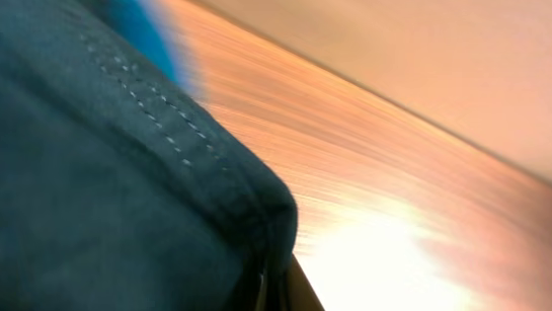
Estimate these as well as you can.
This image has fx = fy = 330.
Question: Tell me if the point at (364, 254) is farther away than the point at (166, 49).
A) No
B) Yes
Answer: B) Yes

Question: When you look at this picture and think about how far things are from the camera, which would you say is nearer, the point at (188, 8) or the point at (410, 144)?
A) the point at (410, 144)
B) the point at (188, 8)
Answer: B) the point at (188, 8)

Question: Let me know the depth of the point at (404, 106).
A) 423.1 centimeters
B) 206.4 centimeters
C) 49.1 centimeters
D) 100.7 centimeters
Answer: C) 49.1 centimeters

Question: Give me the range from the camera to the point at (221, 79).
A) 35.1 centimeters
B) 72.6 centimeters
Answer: A) 35.1 centimeters

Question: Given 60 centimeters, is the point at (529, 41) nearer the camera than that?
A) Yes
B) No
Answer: A) Yes

